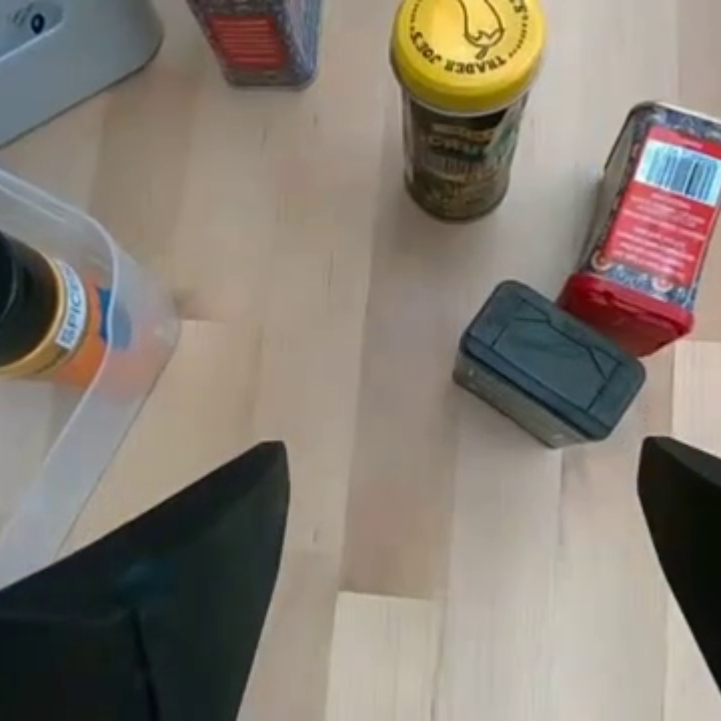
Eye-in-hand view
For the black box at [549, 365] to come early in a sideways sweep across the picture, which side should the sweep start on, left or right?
Right.

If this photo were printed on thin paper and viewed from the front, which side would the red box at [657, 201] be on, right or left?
Right.

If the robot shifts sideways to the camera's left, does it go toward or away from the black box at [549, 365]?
Away from.

